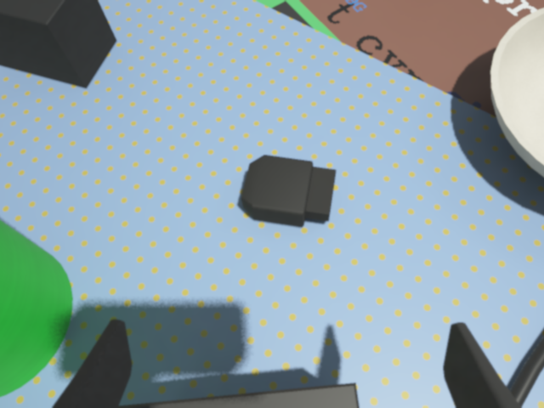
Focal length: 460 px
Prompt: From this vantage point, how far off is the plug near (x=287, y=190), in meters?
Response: 0.196 meters from the camera.

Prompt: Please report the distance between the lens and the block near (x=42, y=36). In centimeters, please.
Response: The depth is 21.4 centimeters.

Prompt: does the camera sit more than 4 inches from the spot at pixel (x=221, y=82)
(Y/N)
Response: Y

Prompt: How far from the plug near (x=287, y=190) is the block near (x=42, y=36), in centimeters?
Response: ~13.4 centimeters

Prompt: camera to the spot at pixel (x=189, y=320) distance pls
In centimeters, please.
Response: Close to 19.0 centimeters.

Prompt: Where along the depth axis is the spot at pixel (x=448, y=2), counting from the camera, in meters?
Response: It's 0.262 meters away.

